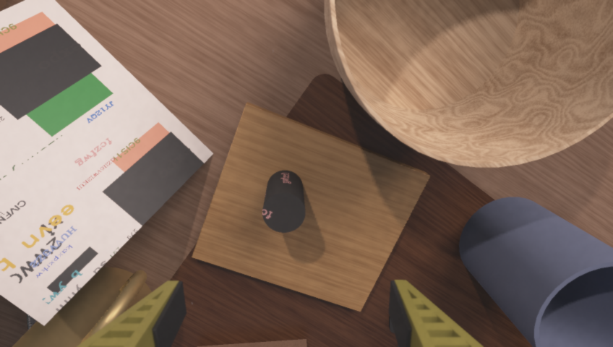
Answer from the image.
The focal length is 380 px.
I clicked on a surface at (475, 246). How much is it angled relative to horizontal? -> About 90°.
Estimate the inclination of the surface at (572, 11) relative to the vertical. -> About 9°.
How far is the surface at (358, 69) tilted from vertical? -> About 90°.
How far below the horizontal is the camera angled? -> About 73°.
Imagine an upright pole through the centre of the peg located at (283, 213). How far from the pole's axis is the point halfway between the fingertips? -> About 0.3 cm.
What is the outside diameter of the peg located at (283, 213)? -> About 2.8 cm.
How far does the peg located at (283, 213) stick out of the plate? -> About 5.1 cm.
